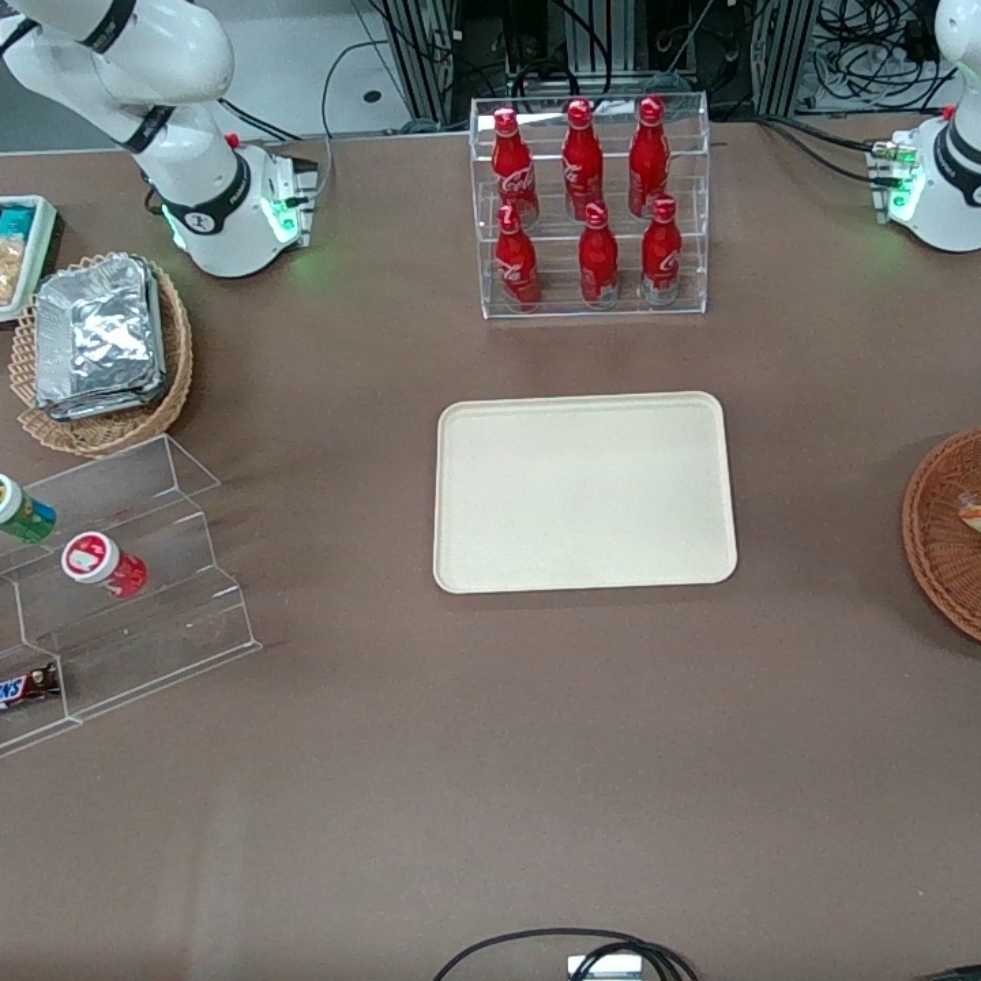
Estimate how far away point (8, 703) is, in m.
1.041
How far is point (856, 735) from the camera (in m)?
1.020
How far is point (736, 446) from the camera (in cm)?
116.0
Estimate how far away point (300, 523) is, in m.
1.152
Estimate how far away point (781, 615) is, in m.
1.075
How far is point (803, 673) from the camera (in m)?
1.048
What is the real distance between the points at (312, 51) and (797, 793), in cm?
226.6
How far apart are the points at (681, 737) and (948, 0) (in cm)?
85.5
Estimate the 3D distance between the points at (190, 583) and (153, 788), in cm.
24.3
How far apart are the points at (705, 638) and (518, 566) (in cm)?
24.4
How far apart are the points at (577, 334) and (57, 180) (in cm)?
86.1
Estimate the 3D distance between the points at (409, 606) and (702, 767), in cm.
39.8
